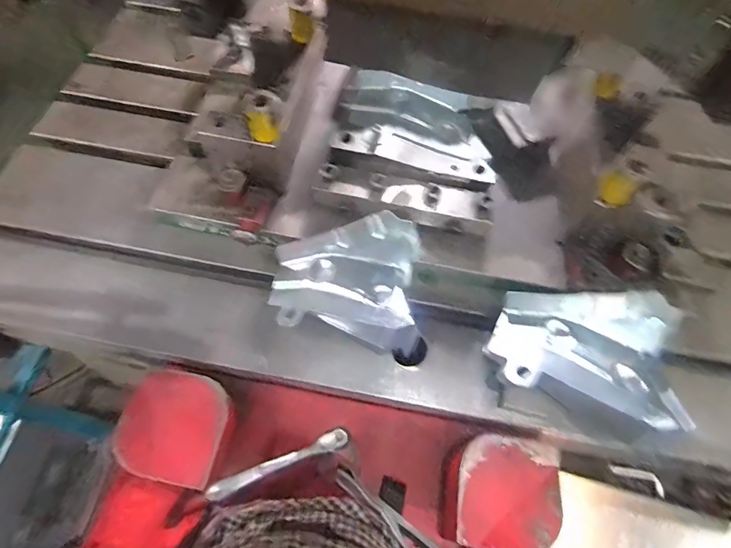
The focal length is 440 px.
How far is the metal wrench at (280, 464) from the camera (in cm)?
52.0
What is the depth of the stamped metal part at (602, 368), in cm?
55.4
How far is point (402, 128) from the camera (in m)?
0.655
